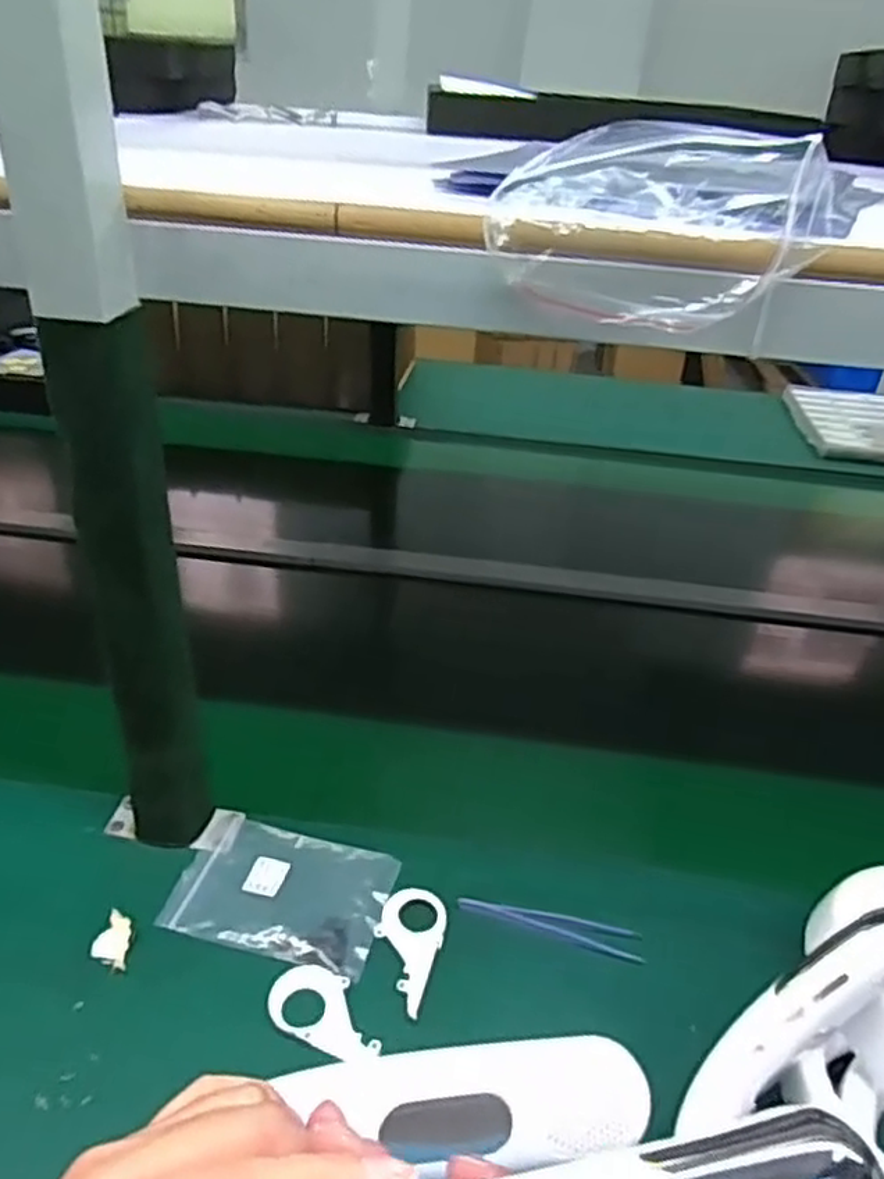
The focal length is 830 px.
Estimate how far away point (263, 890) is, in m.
0.602
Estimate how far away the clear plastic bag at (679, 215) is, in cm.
41.1
